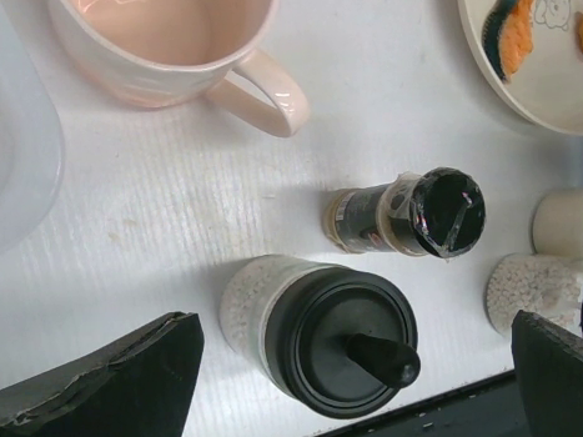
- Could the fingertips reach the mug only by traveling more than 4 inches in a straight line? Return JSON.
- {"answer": true}
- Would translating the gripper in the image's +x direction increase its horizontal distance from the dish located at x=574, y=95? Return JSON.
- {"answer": false}
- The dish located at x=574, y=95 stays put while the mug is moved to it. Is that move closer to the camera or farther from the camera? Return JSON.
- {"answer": "farther"}
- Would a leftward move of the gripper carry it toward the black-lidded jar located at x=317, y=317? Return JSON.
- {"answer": true}
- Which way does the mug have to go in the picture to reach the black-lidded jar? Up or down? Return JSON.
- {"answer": "down"}
